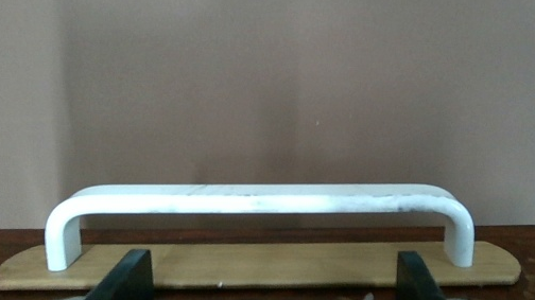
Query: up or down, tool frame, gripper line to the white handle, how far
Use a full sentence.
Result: According to the wrist camera, the white handle sits relative to the claw's center line at 2.8 centimeters up.
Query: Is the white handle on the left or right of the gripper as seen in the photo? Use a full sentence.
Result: From the hand's current position, the white handle is to the right.
